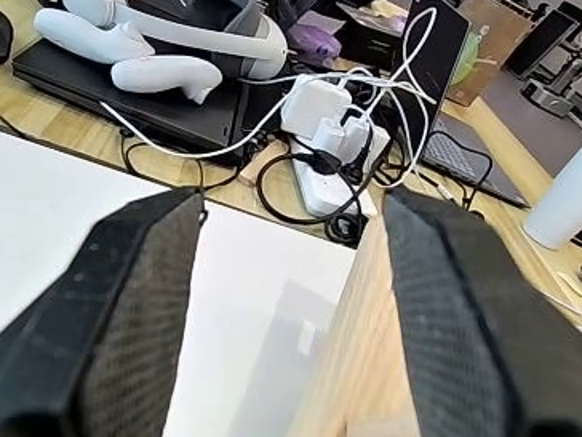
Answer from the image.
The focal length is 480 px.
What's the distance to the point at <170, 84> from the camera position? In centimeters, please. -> 53 cm
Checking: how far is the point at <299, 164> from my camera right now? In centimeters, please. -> 59 cm
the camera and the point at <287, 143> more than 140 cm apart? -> no
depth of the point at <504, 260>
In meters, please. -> 0.07 m
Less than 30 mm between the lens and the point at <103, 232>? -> no
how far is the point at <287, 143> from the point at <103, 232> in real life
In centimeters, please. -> 57 cm
